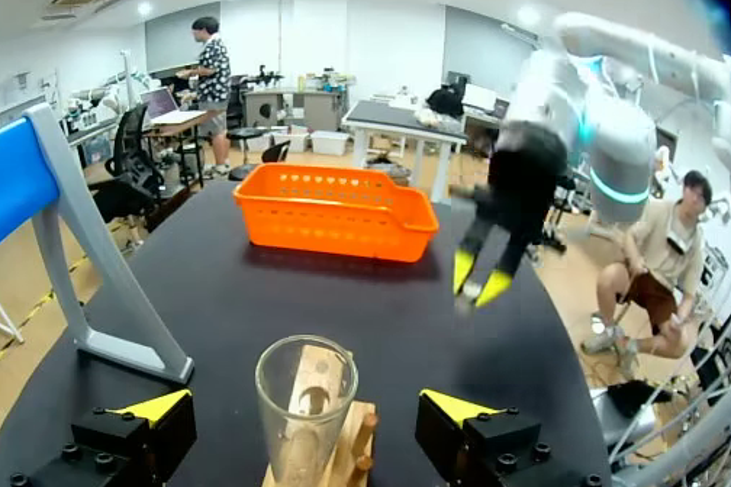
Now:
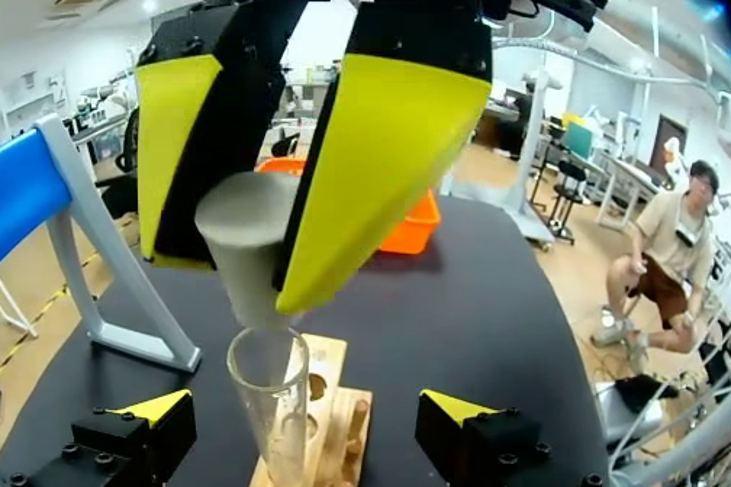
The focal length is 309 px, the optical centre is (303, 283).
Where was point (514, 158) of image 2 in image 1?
hidden
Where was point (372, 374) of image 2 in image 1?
[373, 379]
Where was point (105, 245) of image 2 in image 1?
[94, 248]
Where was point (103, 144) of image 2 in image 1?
[93, 148]
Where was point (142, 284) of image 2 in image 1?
[133, 290]
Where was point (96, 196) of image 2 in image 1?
[86, 194]
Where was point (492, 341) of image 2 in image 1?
[492, 349]
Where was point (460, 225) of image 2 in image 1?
[456, 233]
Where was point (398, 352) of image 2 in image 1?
[399, 362]
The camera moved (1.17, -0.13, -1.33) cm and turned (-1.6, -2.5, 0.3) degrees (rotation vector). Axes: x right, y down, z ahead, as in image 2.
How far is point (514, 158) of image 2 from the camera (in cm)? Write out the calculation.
Match in image 1: hidden, so can't triangulate
Depth by eye: about 362.8 cm
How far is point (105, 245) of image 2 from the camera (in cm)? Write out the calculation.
Match in image 1: (94, 248)
Lens distortion: too large to triangulate
Depth by eye: about 20.5 cm
